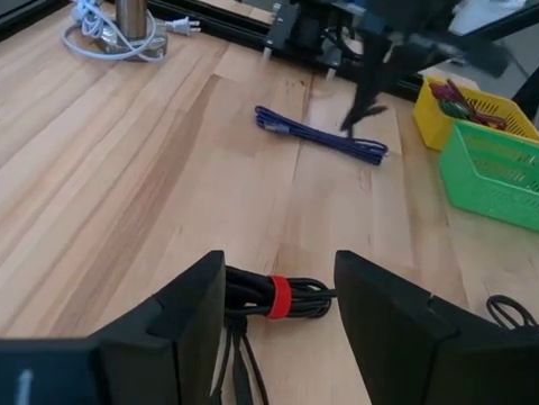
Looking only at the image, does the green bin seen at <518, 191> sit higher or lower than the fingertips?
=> Higher.
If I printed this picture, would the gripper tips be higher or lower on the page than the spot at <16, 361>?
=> Higher.
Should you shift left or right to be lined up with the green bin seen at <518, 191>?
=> Right.
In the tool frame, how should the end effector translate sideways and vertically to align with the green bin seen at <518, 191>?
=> 28.1 centimeters to the right, then 6.4 centimeters down.
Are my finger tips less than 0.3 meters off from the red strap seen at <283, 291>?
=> Yep.
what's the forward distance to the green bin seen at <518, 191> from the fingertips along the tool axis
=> 27.9 centimeters.
